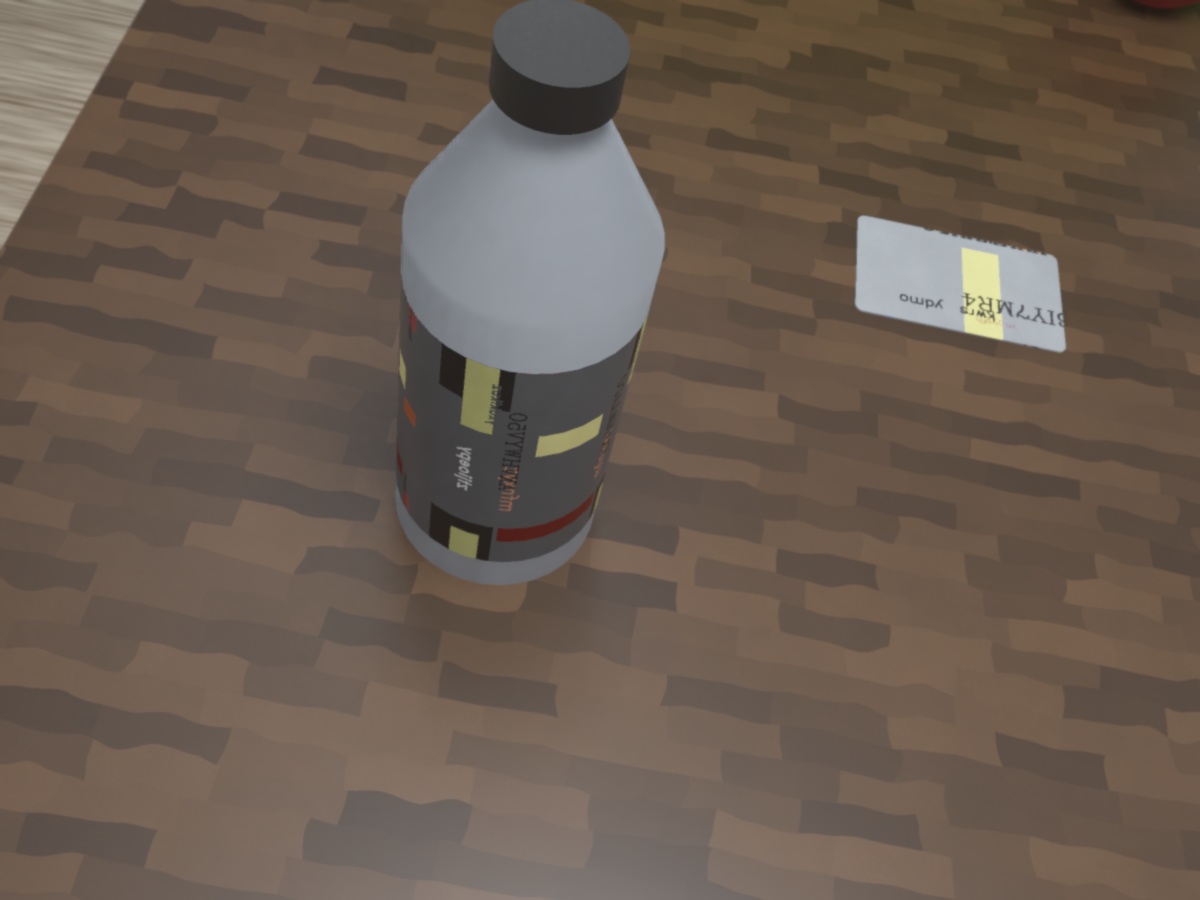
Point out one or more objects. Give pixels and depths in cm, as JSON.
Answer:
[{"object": "card", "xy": [958, 284], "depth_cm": 51.3}]

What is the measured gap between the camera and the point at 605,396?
0.339 metres

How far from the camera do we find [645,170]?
52.6cm

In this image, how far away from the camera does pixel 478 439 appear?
0.341 m

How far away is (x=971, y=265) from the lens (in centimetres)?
52.1

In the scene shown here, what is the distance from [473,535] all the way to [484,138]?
0.135 m

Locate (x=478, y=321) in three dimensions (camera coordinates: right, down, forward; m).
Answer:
(-0.029, -0.031, 0.303)

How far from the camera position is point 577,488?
0.373 meters

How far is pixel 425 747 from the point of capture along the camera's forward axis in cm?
37.1

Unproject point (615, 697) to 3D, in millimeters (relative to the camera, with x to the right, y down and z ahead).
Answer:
(5, 76, 389)

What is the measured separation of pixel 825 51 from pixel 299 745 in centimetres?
40.2

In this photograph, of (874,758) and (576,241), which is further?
(874,758)

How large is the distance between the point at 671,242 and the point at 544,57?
0.780 feet

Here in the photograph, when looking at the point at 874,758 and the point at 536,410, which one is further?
the point at 874,758

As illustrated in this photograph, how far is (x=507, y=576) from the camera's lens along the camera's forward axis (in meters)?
0.401

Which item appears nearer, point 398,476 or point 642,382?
point 398,476

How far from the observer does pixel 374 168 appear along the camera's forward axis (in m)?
0.504

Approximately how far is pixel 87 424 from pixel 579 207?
0.700ft
